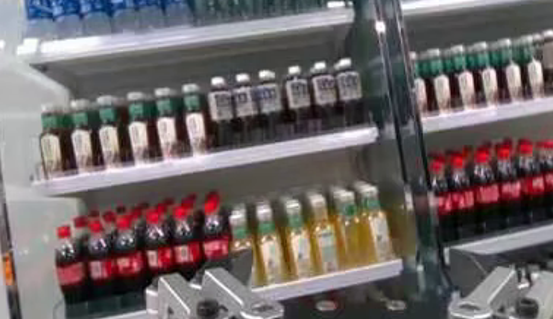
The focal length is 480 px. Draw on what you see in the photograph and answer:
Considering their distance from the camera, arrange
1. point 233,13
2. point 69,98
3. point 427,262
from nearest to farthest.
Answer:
point 427,262
point 233,13
point 69,98

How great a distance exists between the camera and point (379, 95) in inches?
49.19

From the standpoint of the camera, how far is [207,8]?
1362 mm

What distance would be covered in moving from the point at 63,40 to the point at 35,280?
0.633m

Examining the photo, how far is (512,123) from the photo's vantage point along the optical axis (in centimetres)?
163.9

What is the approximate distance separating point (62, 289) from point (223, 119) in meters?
0.581

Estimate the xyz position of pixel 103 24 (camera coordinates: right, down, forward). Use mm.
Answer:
(-485, -382, 1396)

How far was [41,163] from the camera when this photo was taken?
4.237 ft

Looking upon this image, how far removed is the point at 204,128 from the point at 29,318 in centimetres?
60.1

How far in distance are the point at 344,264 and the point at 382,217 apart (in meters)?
0.162

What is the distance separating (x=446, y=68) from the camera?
1.350m

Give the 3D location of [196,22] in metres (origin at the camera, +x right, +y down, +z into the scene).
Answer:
(-0.220, -0.383, 1.366)

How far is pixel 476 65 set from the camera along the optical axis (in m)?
1.355

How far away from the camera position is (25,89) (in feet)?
4.330

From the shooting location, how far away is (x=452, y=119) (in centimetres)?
131.6

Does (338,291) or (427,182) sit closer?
(427,182)

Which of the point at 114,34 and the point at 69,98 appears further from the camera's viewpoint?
the point at 69,98

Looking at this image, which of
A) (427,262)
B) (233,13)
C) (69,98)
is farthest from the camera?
(69,98)

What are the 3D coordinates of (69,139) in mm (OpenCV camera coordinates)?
(-530, -52, 1296)

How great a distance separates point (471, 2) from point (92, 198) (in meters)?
1.307

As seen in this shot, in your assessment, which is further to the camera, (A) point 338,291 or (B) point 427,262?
(A) point 338,291

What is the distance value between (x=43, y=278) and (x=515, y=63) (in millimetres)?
1401

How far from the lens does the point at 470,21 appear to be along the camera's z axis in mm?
1490
